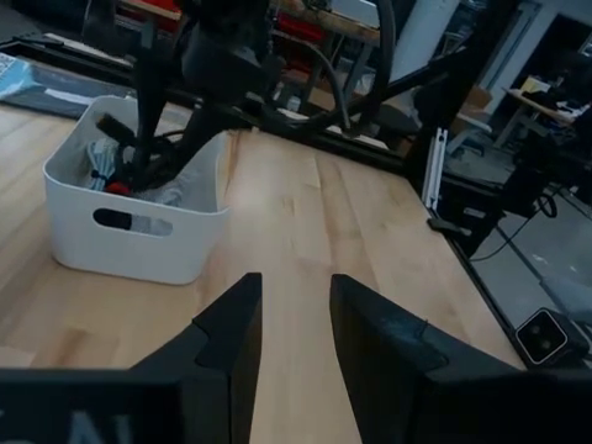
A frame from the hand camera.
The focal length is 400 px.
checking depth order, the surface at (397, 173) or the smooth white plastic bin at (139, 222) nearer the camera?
smooth white plastic bin at (139, 222)

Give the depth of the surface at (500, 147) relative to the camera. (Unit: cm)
377.8

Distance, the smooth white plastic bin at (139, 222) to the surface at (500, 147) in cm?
406.4

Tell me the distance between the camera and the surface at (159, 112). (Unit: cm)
30.7

